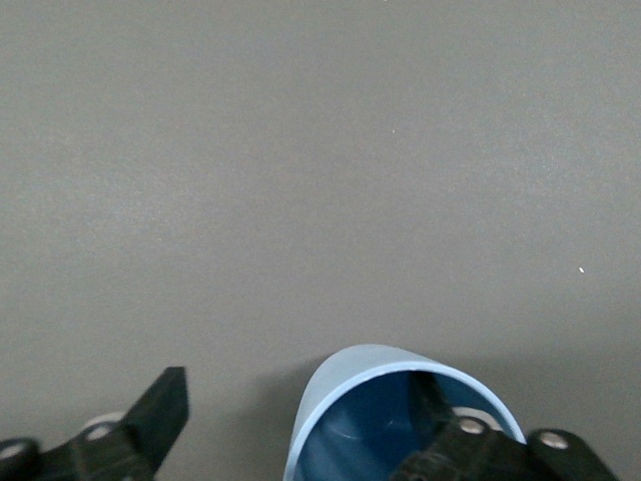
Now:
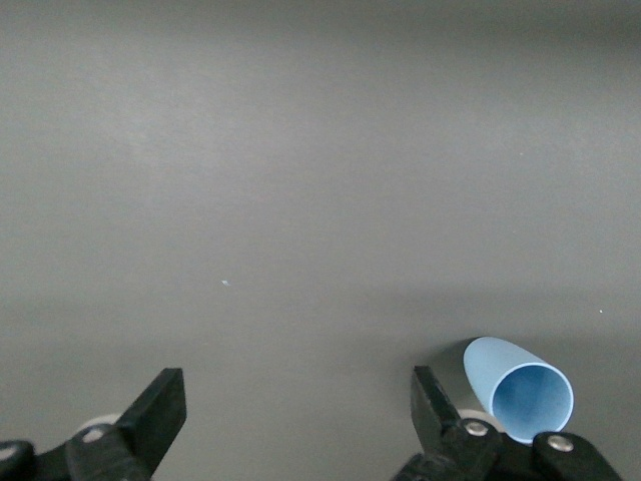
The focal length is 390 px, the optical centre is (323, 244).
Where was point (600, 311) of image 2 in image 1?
[571, 268]
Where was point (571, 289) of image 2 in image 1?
[510, 230]
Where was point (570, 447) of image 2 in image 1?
on the gripper
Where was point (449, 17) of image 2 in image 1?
out of view
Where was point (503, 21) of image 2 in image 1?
out of view
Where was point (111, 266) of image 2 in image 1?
out of view
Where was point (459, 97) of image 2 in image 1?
out of view
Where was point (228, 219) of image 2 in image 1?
out of view
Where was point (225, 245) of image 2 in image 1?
out of view
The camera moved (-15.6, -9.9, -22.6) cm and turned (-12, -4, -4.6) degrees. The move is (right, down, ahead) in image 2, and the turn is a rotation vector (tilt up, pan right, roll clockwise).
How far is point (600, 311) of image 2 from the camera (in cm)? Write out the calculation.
Same point in image 1: (571, 268)
Lens distortion: small
Without the rotation = (571, 268) rotated by (12, 4, 4.6) degrees = (613, 207)
Disparity in y = 207 - 311 = -104 px
Pixels from centre = 207 - 244 = -37 px
Depth = (focal length · move down - pixels from centre · move ahead) / disparity = (390 · (-9.9) - (-37) · (-22.6)) / (-104) = (-3861 - 836.2) / (-104) = -4697.2 / (-104) = 45.2 cm
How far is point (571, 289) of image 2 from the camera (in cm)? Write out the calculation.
Same point in image 1: (510, 230)
Lens distortion: small
Without the rotation = (510, 230) rotated by (12, 4, 4.6) degrees = (554, 162)
Disparity in y = 162 - 289 = -127 px
Pixels from centre = 162 - 244 = -82 px
Depth = (focal length · move down - pixels from centre · move ahead) / disparity = (390 · (-9.9) - (-82) · (-22.6)) / (-127) = (-3861 - 1853.2) / (-127) = -5714.2 / (-127) = 45.0 cm
